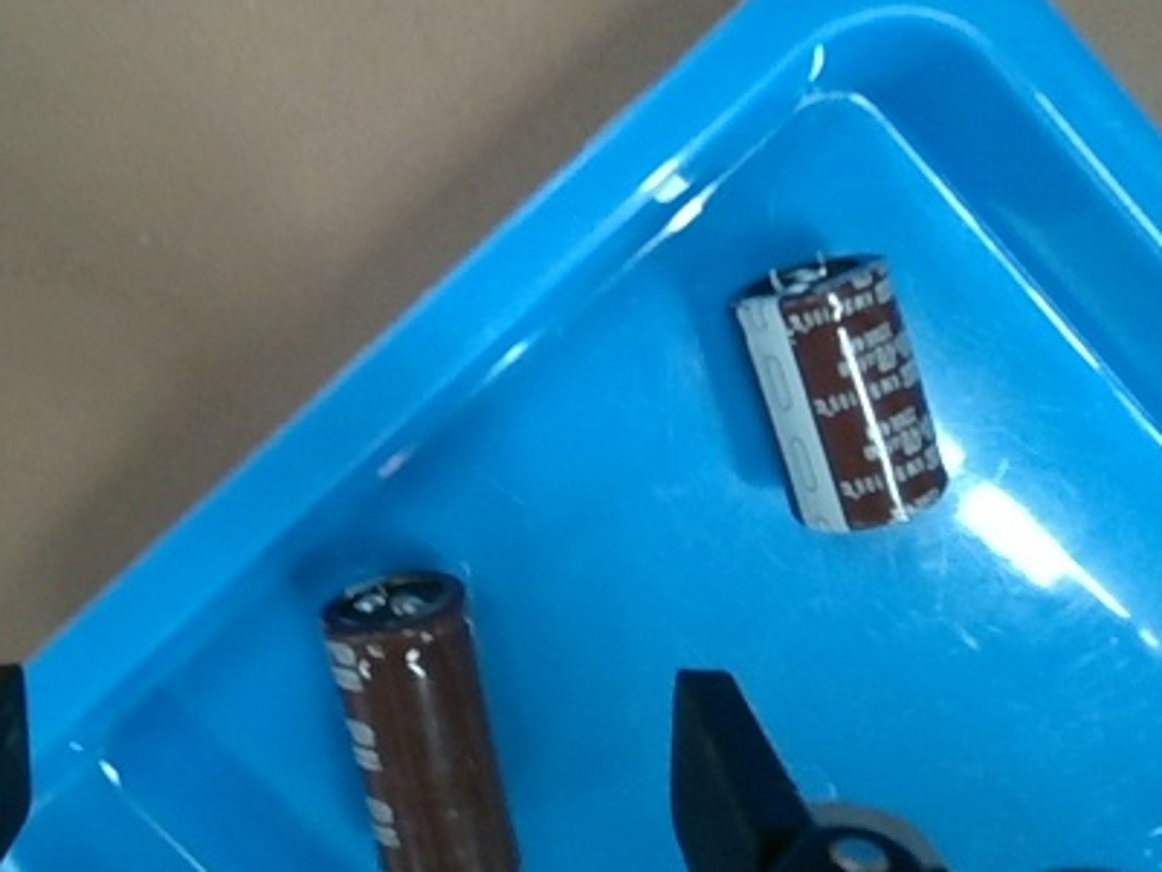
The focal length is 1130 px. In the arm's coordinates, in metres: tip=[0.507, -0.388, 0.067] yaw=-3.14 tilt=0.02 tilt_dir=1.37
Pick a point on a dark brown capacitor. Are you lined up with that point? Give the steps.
Dark brown capacitor: pixel (401, 650)
Where the gripper would land: (370, 591)
Gap right in the picture ≈ 0.006 m
Gap up in the picture ≈ -0.007 m
Picture right, in the arm's axes = (cos(yaw), sin(yaw)) = (cos(-3.14), sin(-3.14)) = (-1.000, -0.002)
Picture up, in the arm's axes = (-sin(yaw), cos(yaw)) = (0.002, -1.000)
Move = gap right × picture right + gap up × picture up = 0.006 × (-1.000, -0.002) + (-0.007) × (0.002, -1.000) = (-0.006, 0.007) m
New position = tip + move = (0.507, -0.388) + (-0.006, 0.007) = (0.501, -0.381) m
Distance to move = √((-0.006)² + 0.007²) = 0.009 m
Lined up (within 0.02 m)? 0.009 < 0.02, so yes
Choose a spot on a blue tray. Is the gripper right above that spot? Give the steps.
Blue tray: pixel (1070, 670)
Where the gripper would land: (370, 591)
Gap right in the picture ≈ 0.147 m
Gap up in the picture ≈ -0.025 m
Picture right, in the arm's axes = (cos(yaw), sin(yaw)) = (cos(-3.14), sin(-3.14)) = (-1.000, -0.002)
Picture up, in the arm's axes = (-sin(yaw), cos(yaw)) = (0.002, -1.000)
Move = gap right × picture right + gap up × picture up = 0.147 × (-1.000, -0.002) + (-0.025) × (0.002, -1.000) = (-0.147, 0.025) m
New position = tip + move = (0.507, -0.388) + (-0.147, 0.025) = (0.360, -0.363) m
Distance to move = √((-0.147)² + 0.025²) = 0.149 m
Lined up (within 0.02 m)? 0.149 ≥ 0.02, so no
